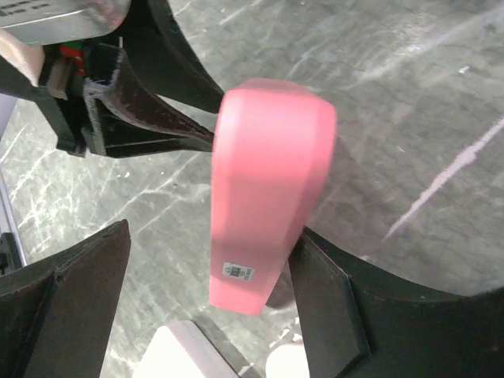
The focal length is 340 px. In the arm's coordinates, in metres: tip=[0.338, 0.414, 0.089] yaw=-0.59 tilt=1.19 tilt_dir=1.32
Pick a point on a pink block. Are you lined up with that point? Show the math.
Pink block: pixel (277, 121)
Where the gripper would land if lowered straight down: (292, 237)
Error right in the image ≈ 0.059 m, ignoring height (the point only appears left of the landing spot because of the viewpoint)
Error up in the image ≈ 0.024 m
Image right, in the arm's axes = (cos(yaw), sin(yaw)) = (cos(-0.59), sin(-0.59)) = (0.831, -0.556)
Image up, in the arm's axes = (-sin(yaw), cos(yaw)) = (0.556, 0.831)
Move = error right × image right + error up × image up = 0.059 × (0.831, -0.556) + 0.024 × (0.556, 0.831) = (0.062, -0.013) m
Target = tip + move = (0.338, 0.414) + (0.062, -0.013) = (0.400, 0.401) m
Distance to move = √(0.062² + (-0.013)²) = 0.063 m
Lined up (within 0.02 m)? 0.063 ≥ 0.02, so no
